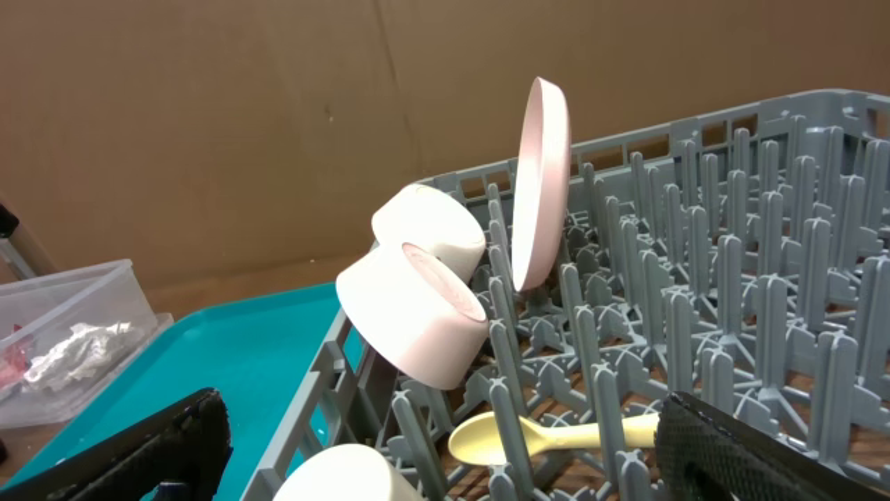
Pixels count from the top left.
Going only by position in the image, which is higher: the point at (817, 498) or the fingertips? the fingertips
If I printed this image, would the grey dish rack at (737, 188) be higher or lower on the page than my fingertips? higher
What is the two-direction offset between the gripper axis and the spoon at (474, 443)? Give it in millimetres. right by 19 mm and down by 144 mm
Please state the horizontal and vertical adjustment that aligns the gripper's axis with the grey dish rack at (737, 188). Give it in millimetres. right by 248 mm and down by 40 mm
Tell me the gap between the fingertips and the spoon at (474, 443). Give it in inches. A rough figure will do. approx. 8 in
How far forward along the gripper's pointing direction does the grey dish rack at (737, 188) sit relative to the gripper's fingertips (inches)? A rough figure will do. approx. 12 in
